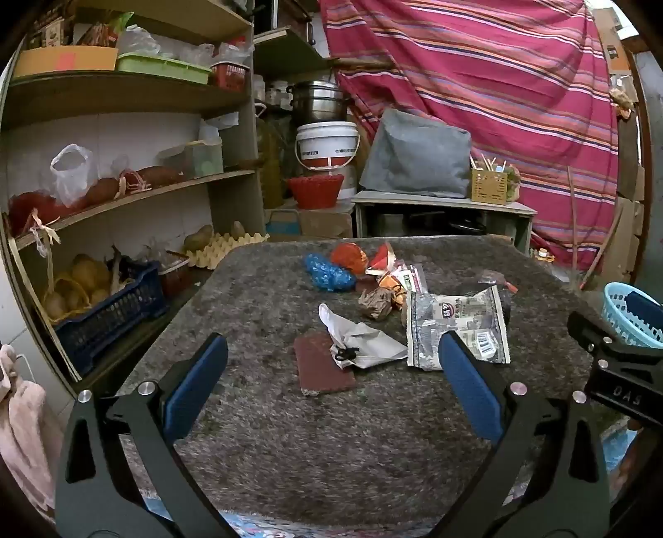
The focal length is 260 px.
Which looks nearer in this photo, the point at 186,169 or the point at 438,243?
the point at 438,243

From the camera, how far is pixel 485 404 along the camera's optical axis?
0.061 m

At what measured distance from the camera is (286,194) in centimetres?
128.2

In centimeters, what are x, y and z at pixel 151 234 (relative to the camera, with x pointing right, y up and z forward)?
(-62.6, 10.1, 72.5)

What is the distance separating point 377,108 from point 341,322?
127.7 centimetres

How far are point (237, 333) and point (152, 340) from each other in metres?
0.342

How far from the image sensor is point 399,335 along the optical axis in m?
0.314

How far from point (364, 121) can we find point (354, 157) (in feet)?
0.865

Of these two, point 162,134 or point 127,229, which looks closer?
point 127,229

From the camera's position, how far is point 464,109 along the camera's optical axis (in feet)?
3.288

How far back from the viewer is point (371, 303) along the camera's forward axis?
1.101 ft

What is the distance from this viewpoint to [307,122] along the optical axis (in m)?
1.077

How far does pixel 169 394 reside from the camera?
0.064m

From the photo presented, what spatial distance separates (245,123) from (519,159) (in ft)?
4.420

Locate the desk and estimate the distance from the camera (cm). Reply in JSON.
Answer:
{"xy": [332, 435], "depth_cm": 18.9}

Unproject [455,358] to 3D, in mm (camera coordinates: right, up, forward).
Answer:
(49, -38, 89)

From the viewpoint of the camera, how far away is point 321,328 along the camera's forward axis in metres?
0.338

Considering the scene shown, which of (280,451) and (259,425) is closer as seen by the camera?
(280,451)
